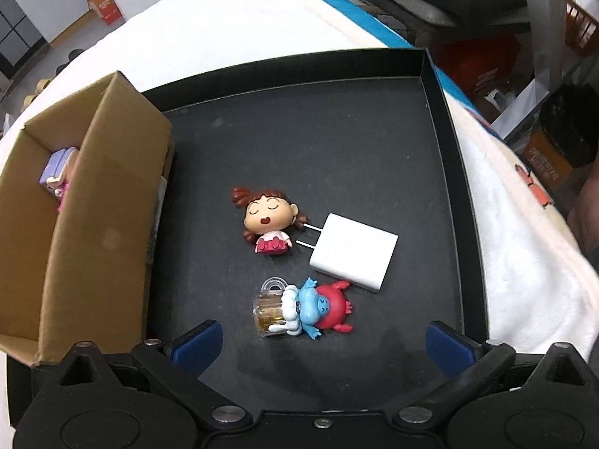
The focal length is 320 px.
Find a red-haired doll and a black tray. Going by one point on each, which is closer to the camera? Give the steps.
Red-haired doll: at (270, 212), depth ≈ 19.4 cm
Black tray: at (351, 131), depth ≈ 23.9 cm
Compare the depths: 19.4 < 23.9
Closer: red-haired doll
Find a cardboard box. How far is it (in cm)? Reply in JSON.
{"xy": [62, 279], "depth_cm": 12.5}
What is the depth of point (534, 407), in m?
0.049
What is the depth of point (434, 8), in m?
0.308
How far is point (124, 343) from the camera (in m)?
0.162
